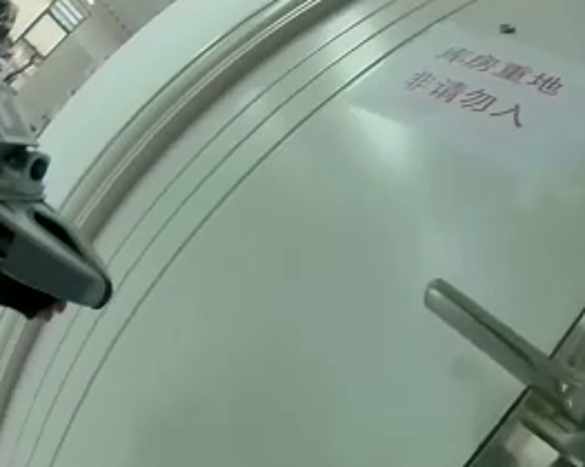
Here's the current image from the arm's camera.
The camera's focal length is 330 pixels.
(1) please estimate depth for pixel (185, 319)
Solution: 0.417 metres
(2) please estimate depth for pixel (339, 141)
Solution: 0.451 metres
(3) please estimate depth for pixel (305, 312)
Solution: 0.329 metres
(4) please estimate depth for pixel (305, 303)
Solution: 0.334 metres
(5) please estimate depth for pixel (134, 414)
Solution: 0.390 metres
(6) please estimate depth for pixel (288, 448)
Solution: 0.262 metres
